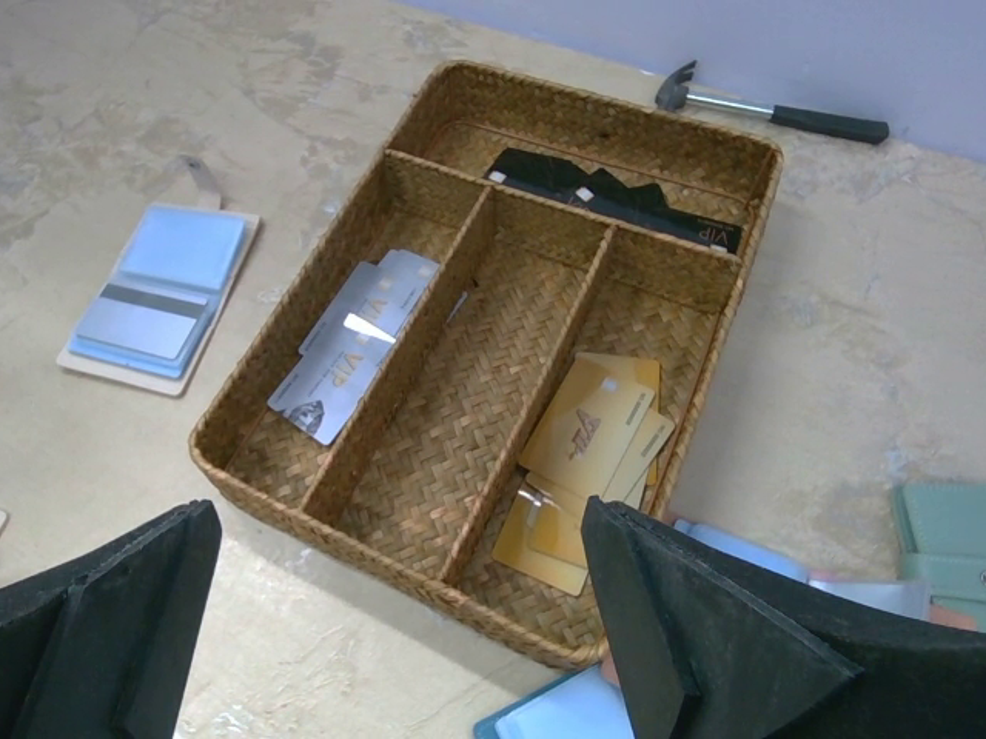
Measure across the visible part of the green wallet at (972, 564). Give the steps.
Real size ~ 6.9 cm
Edges: (972, 485), (972, 615)
Size in pixels = 615 - 485 = 130 px
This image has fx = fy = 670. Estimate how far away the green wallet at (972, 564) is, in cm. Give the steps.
Depth = focal length * real size / size in pixels = 670 * 6.9 / 130 = 35.6 cm
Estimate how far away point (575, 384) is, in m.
0.429
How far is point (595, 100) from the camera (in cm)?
47.2
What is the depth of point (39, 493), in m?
0.449
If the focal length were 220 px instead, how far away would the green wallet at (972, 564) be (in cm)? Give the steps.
Depth = focal length * real size / size in pixels = 220 * 6.9 / 130 = 11.7 cm
